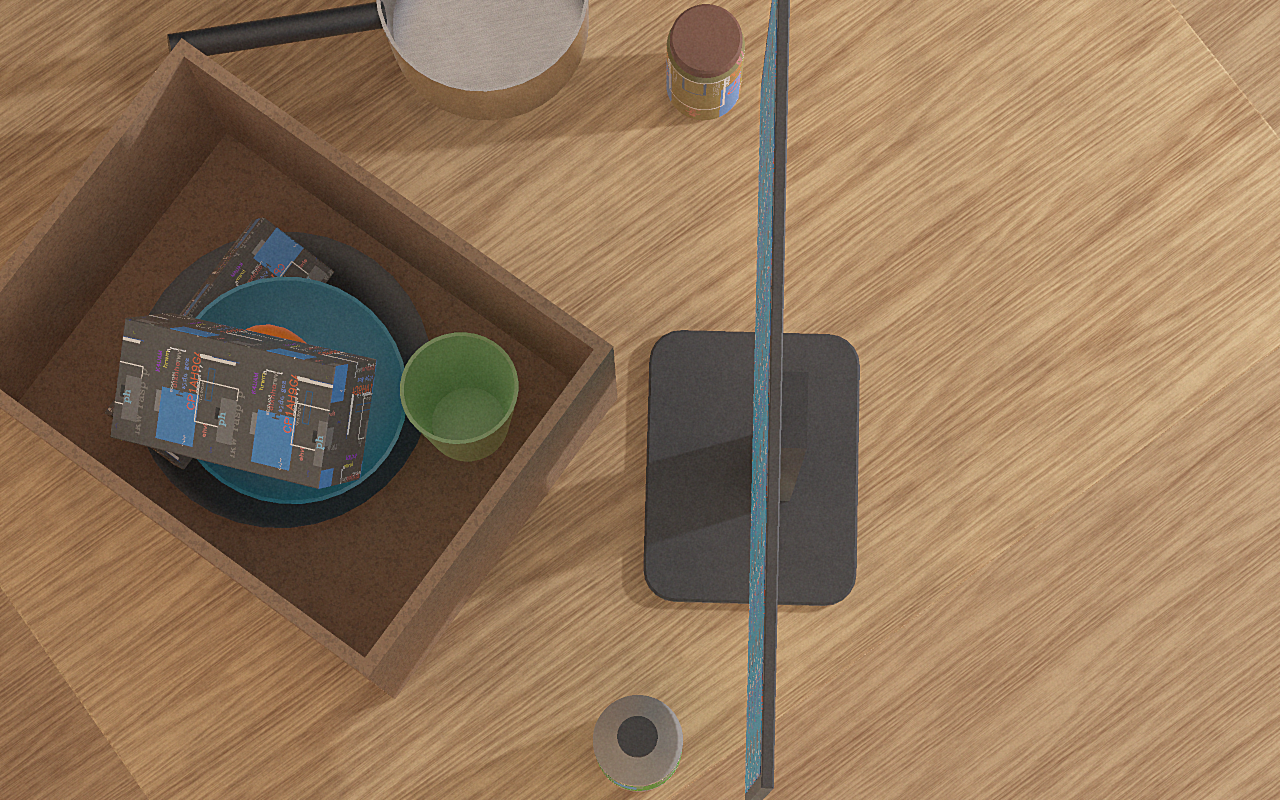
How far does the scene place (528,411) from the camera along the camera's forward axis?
2.340 meters

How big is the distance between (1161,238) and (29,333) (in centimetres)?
91.0

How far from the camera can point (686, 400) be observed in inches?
91.87

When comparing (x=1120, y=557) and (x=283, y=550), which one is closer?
(x=283, y=550)

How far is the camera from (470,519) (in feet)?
6.910

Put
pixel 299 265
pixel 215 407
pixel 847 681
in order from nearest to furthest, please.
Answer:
pixel 215 407, pixel 299 265, pixel 847 681

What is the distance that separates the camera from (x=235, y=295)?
223.4 cm

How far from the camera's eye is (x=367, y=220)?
2.298 meters

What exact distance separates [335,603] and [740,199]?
46.4cm

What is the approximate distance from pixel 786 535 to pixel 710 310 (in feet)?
0.640

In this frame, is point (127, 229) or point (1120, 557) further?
point (1120, 557)

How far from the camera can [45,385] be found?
2.346 metres

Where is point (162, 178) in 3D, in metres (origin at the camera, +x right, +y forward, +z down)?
(-0.380, 2.307, -0.176)

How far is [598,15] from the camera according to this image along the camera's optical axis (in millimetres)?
2400

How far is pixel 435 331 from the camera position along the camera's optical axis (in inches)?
92.59

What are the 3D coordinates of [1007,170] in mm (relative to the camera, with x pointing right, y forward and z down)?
(301, 2375, -188)

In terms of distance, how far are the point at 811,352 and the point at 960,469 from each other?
5.99 inches
